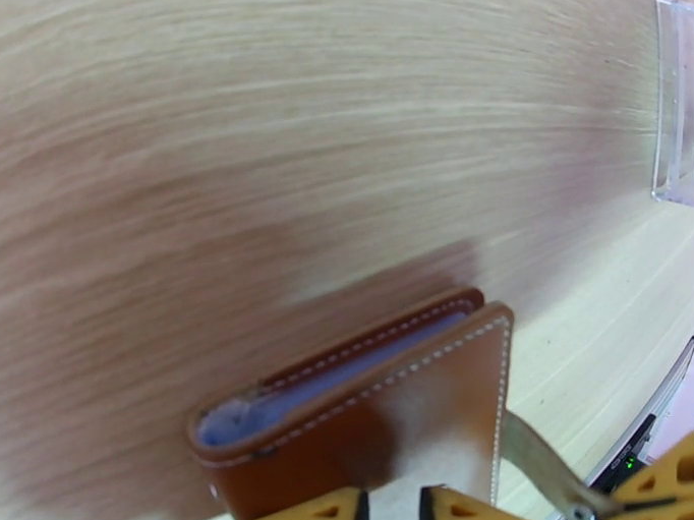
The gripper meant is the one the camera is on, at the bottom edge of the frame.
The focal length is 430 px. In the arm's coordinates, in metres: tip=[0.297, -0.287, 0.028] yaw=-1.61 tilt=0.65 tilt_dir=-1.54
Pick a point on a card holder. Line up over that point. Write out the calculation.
Card holder: at (388, 412)
Going straight down, the gripper lands at: (380, 486)
Offset right in the image ≈ 0.003 m
Offset up in the image ≈ 0.023 m
Image right, in the arm's axes = (cos(yaw), sin(yaw)) = (cos(-1.61), sin(-1.61)) = (-0.039, -0.999)
Image up, in the arm's axes = (-sin(yaw), cos(yaw)) = (0.999, -0.039)
Move = offset right × image right + offset up × image up = 0.003 × (-0.039, -0.999) + 0.023 × (0.999, -0.039) = (0.023, -0.004) m
Target = tip + move = (0.297, -0.287) + (0.023, -0.004) = (0.320, -0.291) m
Distance to move = √(0.023² + (-0.004)²) = 0.023 m
Lined up already (within 0.02 m)? 0.023 ≥ 0.02, so no
